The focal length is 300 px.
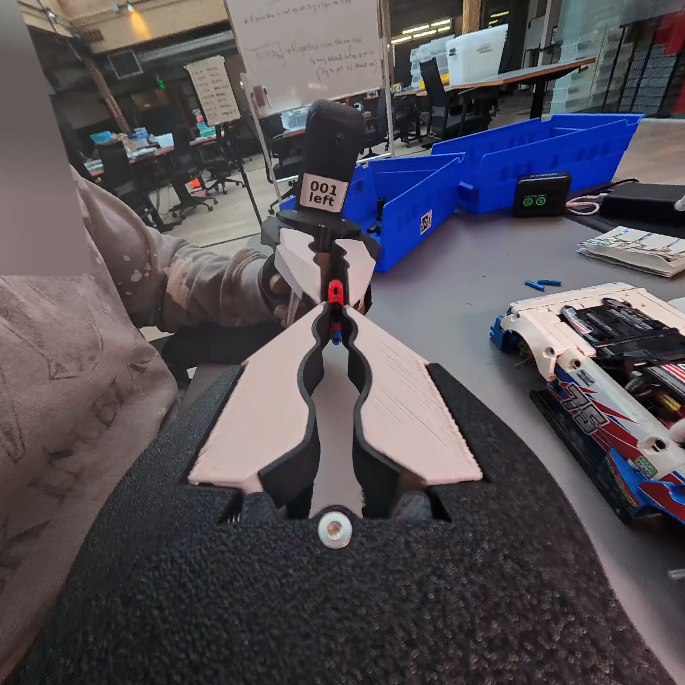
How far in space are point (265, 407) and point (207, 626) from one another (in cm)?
4.4

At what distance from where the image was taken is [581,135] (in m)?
0.517

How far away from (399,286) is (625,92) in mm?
5968

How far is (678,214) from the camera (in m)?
0.410

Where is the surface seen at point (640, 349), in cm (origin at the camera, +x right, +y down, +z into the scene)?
(20.0, 0.4, 20.7)

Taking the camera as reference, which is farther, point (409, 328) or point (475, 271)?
point (475, 271)

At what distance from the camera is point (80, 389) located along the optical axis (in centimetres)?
22.8

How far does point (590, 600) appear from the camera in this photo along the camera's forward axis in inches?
1.91

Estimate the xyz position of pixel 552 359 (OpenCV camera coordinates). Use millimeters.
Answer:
(155, 12, 226)

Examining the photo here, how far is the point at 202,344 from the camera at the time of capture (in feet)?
1.267

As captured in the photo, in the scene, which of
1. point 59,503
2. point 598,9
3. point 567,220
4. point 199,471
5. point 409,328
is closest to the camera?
point 199,471

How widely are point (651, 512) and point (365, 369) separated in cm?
20.0

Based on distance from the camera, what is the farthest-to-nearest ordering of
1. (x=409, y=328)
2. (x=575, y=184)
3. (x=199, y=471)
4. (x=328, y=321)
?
(x=575, y=184) > (x=409, y=328) > (x=328, y=321) > (x=199, y=471)

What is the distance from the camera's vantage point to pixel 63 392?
8.41 inches

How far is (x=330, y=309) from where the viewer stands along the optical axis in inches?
5.29

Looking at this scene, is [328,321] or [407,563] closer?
[407,563]

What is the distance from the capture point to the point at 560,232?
45.7 centimetres

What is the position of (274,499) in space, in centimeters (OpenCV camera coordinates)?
(-1.6, 3.6, 7.0)

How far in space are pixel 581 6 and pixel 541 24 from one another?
718 mm

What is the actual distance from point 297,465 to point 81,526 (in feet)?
0.754

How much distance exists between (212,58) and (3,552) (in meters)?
2.560

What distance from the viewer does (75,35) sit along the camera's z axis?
14.707 ft

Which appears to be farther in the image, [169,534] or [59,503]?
[59,503]
